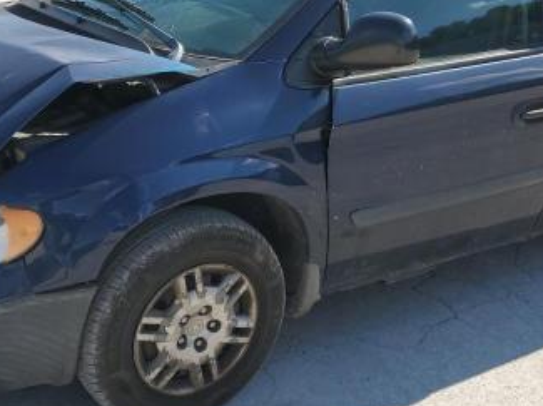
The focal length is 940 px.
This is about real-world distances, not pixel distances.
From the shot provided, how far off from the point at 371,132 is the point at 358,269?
1.76 ft

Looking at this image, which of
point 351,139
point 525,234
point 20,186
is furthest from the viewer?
point 525,234

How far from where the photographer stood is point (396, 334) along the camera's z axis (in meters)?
3.84

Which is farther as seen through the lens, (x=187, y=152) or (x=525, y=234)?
(x=525, y=234)

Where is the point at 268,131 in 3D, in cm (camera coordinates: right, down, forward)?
(-1, -23, 303)

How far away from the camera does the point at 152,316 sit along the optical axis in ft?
9.78

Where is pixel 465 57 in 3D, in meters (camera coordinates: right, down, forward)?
(0.73, -0.55, 3.50)

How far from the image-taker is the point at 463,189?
357 cm

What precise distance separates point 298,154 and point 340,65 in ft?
1.06

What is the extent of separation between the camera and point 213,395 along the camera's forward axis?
321cm

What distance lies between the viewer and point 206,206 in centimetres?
304

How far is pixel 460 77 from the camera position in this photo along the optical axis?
344 centimetres

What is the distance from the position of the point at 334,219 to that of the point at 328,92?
1.47ft

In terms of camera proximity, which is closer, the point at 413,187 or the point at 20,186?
the point at 20,186

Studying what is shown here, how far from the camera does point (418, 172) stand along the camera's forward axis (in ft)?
11.2

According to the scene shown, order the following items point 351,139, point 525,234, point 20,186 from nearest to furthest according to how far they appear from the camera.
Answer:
point 20,186 → point 351,139 → point 525,234

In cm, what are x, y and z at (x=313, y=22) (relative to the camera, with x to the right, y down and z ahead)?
(14, -62, 317)

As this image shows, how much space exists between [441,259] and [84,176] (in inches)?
62.6

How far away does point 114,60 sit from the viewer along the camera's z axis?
297cm

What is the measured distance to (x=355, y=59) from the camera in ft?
9.89

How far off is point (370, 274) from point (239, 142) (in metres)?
0.85

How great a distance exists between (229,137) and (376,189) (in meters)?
0.65

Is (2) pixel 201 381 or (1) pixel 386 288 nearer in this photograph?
(2) pixel 201 381
